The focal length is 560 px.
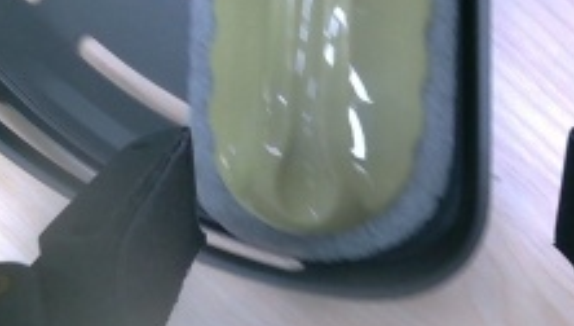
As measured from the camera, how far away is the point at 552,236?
7.36 inches

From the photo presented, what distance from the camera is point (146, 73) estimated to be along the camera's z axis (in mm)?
199

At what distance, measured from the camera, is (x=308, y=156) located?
0.150 meters

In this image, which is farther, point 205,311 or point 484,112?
point 205,311

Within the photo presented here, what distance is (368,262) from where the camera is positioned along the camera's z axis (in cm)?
18.1

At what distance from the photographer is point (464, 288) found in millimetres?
192

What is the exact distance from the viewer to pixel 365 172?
15.4cm

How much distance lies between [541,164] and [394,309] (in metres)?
0.071

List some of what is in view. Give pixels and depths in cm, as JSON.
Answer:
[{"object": "sponge", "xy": [321, 27], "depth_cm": 14.4}]

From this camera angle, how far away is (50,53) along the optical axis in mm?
202

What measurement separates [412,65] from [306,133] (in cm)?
3.5

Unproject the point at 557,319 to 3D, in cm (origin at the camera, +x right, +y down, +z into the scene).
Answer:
(9.3, 5.4, 19.0)

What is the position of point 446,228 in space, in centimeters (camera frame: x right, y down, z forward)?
(5.0, 2.0, 17.3)

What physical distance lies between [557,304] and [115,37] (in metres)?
0.179

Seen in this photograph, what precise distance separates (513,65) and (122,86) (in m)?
0.135

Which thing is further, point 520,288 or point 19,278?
point 520,288

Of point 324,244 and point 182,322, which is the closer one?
point 324,244

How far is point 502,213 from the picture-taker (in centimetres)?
18.8
